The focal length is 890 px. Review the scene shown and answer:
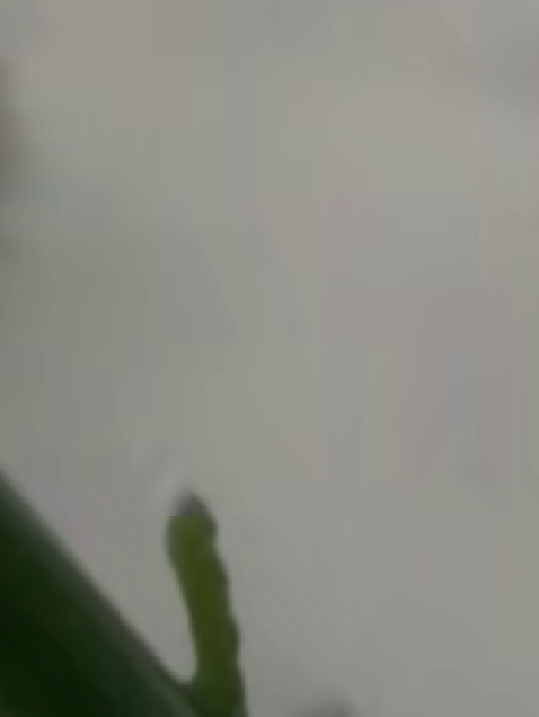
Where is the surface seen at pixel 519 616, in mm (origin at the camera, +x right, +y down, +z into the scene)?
(87, 90, 299)

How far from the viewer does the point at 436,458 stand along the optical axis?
0.310 m

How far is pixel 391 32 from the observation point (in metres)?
0.309

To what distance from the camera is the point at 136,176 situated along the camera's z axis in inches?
14.36

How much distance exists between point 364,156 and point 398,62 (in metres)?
0.034

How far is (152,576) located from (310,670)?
78mm

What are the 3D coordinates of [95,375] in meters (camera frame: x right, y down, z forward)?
(-0.072, 0.007, 0.381)

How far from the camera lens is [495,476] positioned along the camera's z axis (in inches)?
11.82

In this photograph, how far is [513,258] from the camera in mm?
293

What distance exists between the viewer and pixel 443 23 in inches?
11.80

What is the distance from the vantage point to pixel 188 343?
35.8 centimetres

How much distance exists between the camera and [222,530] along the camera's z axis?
1.167 ft

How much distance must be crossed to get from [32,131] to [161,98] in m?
0.066

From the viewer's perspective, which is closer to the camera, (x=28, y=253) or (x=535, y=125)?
(x=535, y=125)

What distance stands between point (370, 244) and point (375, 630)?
0.142 metres

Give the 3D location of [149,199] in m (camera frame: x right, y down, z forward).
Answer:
(-0.047, -0.063, 0.362)

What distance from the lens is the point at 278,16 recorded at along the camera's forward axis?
12.98 inches

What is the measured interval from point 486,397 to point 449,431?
0.018 m

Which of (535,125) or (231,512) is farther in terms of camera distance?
(231,512)

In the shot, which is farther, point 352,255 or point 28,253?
point 28,253

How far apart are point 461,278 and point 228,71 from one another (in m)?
0.121
